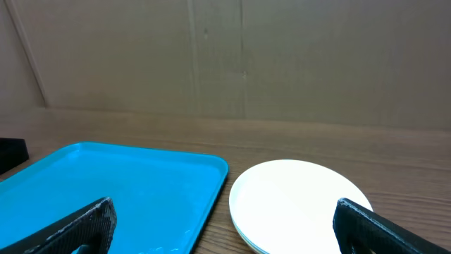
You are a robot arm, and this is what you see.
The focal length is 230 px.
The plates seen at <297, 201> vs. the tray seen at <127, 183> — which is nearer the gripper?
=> plates
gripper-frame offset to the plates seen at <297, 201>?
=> right: 10.8 cm, down: 17.0 cm, forward: 19.0 cm
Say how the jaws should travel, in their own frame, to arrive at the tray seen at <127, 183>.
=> left: 17.9 cm, down: 19.9 cm, forward: 26.3 cm
